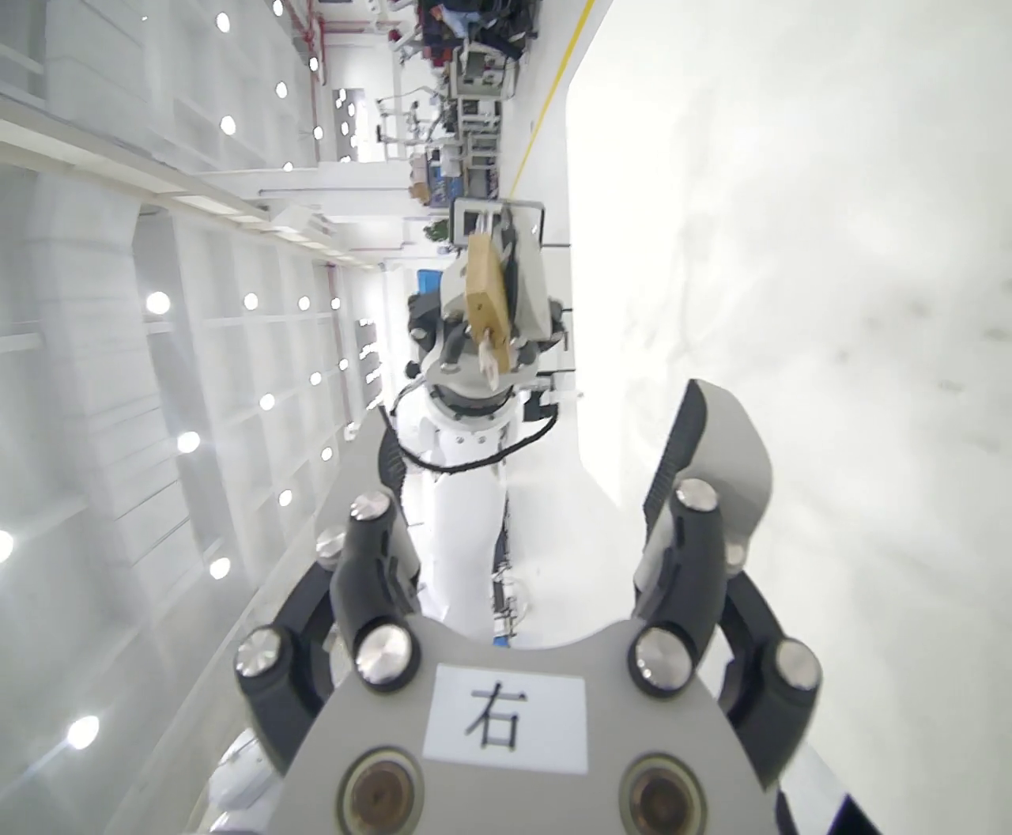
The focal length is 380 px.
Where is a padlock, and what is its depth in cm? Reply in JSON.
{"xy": [485, 289], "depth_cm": 13.5}
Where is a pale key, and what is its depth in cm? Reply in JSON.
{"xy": [491, 360], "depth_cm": 15.0}
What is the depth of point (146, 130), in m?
2.594
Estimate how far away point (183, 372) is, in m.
3.072
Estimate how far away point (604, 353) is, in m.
0.489
